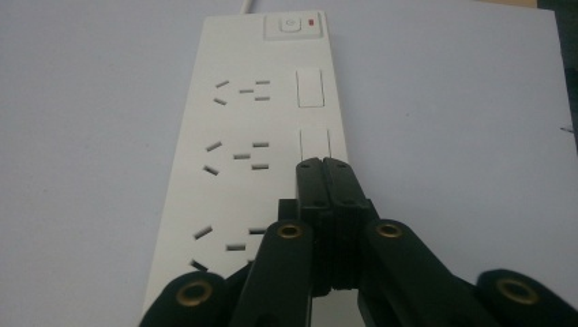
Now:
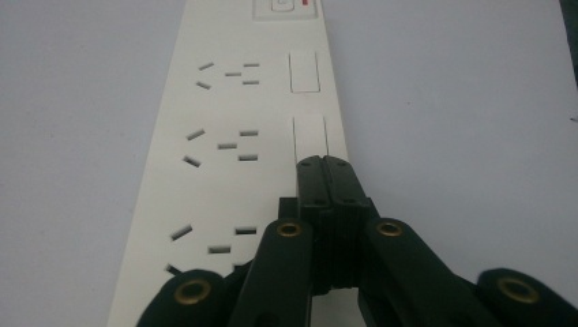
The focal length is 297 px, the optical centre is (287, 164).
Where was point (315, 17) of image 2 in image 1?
[321, 36]
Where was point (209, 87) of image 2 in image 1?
[225, 103]
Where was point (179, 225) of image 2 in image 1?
[201, 226]
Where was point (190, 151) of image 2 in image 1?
[209, 161]
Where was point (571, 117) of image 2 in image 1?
[562, 127]
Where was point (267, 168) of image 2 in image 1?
[277, 176]
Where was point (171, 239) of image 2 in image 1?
[194, 238]
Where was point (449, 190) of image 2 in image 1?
[443, 195]
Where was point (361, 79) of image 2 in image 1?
[364, 92]
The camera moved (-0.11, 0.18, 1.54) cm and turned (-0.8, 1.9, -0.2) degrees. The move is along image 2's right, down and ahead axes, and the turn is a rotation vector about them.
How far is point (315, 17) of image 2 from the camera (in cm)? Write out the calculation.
In image 1: (321, 36)
Lens distortion: small
With the camera's turn undone = (321, 36) rotated by (0.8, -1.9, 0.2) degrees = (312, 32)
Disparity in y = 32 - 17 = 15 px
Pixels from centre = 32 - 164 = -132 px
Depth = (focal length × move down - pixels from centre × move ahead) / disparity = (297 × 0.18 - (-132) × 1.54) / 15 = (53.46 - (-203.28)) / 15 = 256.74 / 15 = 17.1 cm
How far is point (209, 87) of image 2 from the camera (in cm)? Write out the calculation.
In image 1: (225, 103)
Lens distortion: small
With the camera's turn undone = (225, 103) rotated by (0.8, -1.9, 0.2) degrees = (215, 98)
Disparity in y = 98 - 87 = 11 px
Pixels from centre = 98 - 164 = -66 px
Depth = (focal length × move down - pixels from centre × move ahead) / disparity = (297 × 0.18 - (-66) × 1.54) / 11 = (53.46 - (-101.64)) / 11 = 155.1 / 11 = 14.1 cm
